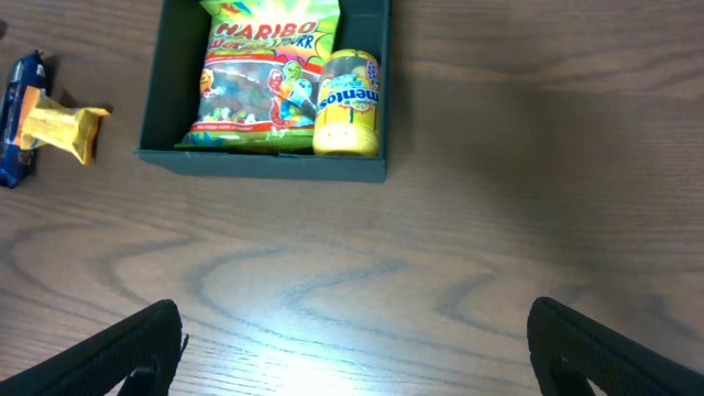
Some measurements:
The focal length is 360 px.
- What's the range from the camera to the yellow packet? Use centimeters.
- 35 cm
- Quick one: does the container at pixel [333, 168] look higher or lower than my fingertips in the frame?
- higher
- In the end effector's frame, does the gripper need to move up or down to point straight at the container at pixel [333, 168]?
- down
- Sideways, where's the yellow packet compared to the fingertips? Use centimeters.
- left by 28 cm
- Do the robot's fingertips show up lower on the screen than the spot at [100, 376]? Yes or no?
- no
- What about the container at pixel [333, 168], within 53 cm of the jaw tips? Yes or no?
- yes
